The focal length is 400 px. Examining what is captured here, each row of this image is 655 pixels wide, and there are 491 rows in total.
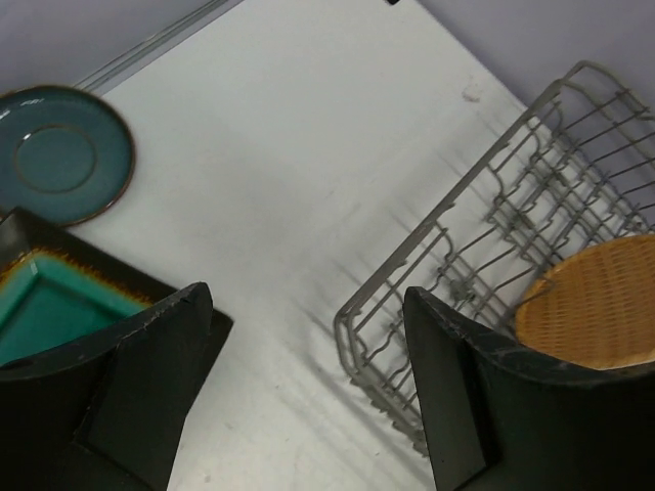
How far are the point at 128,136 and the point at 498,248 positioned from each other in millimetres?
410

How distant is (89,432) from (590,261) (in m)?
0.49

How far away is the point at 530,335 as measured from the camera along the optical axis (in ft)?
1.31

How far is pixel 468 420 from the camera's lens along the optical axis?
85mm

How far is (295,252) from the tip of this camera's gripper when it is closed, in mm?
255

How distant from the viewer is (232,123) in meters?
0.42

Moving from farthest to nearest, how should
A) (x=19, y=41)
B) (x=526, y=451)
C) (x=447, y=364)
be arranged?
(x=19, y=41) > (x=447, y=364) > (x=526, y=451)

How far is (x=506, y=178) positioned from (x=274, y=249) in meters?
0.30

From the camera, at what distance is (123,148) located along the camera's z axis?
1.229 ft

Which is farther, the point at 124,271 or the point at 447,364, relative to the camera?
the point at 124,271

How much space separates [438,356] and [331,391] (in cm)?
29.6

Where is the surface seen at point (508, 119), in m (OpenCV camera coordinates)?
(0.243, -0.168, 0.513)

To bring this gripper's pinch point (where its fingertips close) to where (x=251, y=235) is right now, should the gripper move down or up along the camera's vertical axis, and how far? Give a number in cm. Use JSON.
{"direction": "up", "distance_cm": 3.0}

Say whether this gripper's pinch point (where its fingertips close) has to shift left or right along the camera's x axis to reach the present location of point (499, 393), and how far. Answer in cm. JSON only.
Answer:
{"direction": "right", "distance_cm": 3.7}

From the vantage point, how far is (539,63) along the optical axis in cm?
48.4

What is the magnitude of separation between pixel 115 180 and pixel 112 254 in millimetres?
68

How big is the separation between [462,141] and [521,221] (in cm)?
11.8

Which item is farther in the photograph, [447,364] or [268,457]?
[268,457]

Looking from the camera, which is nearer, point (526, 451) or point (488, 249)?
point (526, 451)

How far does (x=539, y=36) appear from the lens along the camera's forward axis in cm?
46.3

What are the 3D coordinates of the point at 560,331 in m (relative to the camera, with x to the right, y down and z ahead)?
(0.228, 0.078, 0.377)

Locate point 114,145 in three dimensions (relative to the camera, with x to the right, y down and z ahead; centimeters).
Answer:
(-19.3, -9.7, 37.3)

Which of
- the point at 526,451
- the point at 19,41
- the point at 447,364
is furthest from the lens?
the point at 19,41

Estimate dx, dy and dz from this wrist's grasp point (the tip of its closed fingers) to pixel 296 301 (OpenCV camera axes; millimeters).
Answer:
(-18, 34, 243)

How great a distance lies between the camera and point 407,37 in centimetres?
50.5

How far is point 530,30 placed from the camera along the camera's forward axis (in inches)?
18.28

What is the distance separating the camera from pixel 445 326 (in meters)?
0.10
